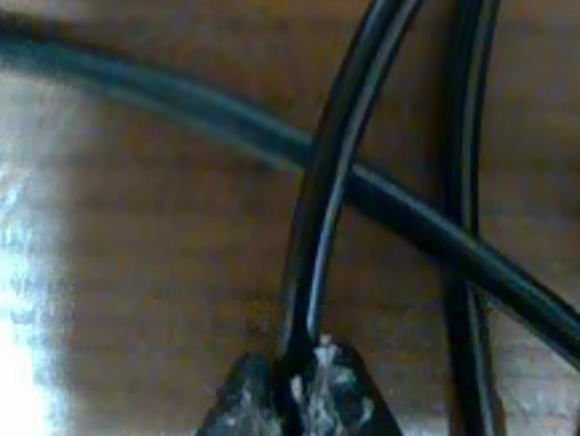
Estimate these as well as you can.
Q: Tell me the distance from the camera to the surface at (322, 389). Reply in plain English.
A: About 88 mm from the camera.
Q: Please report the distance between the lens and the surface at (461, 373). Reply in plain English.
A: Around 96 mm.
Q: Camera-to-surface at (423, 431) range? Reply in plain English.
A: Close to 100 mm.
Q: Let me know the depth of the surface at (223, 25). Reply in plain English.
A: 90 mm from the camera.
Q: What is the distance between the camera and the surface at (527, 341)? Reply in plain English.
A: Roughly 97 mm from the viewpoint.
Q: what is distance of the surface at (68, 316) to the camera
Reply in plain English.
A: 99 mm or so.
